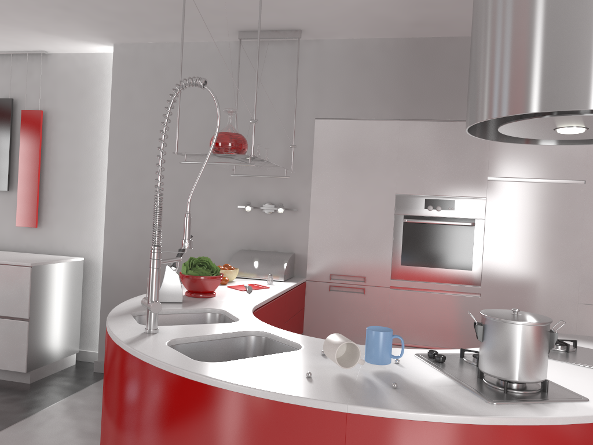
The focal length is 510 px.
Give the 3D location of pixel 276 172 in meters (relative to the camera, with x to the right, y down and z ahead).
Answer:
(-0.15, -0.36, 3.76)

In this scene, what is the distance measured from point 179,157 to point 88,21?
1119 millimetres

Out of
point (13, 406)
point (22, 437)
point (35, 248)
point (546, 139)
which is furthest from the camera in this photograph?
point (35, 248)

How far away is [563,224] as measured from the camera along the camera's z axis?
3344mm

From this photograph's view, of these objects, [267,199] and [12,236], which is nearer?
[267,199]

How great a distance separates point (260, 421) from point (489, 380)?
65cm

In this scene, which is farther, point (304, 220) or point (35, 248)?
point (35, 248)

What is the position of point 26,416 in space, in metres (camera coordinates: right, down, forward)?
(-1.66, 1.20, 3.16)

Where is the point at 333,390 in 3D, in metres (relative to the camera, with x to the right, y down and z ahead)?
(0.10, 0.44, 1.34)

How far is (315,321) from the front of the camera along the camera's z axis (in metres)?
3.70

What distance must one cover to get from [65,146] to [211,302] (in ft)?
8.65

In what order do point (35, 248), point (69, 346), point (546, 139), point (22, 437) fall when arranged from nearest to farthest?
point (546, 139)
point (22, 437)
point (69, 346)
point (35, 248)

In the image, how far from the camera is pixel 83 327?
435 cm

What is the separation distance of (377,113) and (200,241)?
5.29 feet

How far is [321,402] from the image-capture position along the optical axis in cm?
126

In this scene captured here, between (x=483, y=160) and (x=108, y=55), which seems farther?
(x=108, y=55)

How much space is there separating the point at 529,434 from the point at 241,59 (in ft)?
10.7

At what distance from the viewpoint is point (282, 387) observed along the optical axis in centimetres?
134

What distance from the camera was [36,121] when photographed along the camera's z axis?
14.4ft

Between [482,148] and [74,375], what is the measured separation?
11.3ft

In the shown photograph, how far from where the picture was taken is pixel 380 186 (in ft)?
11.8

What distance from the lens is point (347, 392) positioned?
1.33 m

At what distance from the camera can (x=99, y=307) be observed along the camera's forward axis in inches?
170
